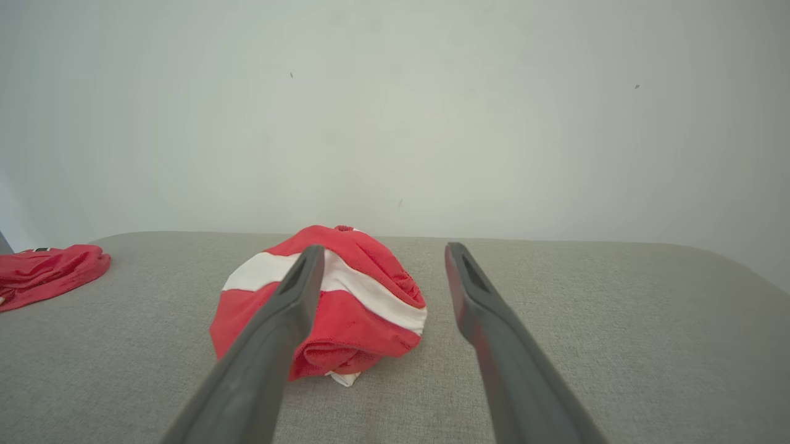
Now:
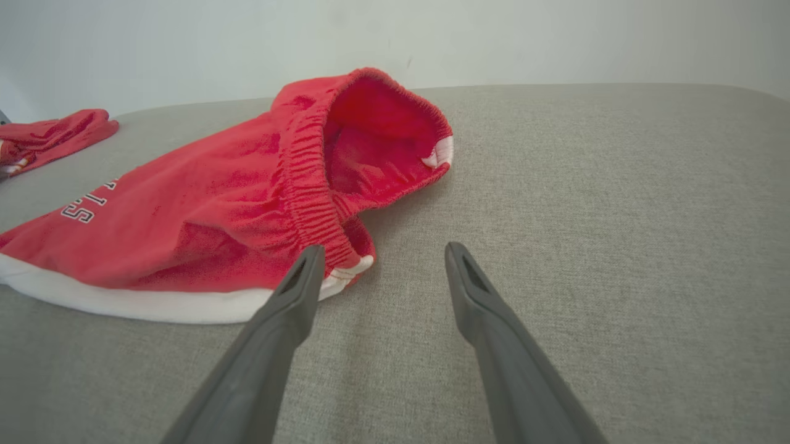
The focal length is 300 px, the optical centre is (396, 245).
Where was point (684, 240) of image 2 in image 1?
out of view
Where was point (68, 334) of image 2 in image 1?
out of view
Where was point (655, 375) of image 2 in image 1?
out of view
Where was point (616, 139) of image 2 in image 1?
[603, 336]
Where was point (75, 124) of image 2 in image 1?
[65, 264]
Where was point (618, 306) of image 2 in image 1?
out of view
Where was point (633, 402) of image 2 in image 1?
out of view
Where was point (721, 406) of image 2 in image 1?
out of view
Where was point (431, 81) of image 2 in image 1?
[419, 222]
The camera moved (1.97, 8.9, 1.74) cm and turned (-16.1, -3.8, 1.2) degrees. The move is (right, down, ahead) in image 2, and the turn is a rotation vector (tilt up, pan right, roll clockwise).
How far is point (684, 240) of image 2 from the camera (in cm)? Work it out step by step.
Same point in image 1: out of view, so can't triangulate
Depth by eye ≈ 16.2 cm
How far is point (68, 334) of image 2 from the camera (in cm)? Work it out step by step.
Same point in image 1: out of view, so can't triangulate
Depth by eye ≈ 18.0 cm
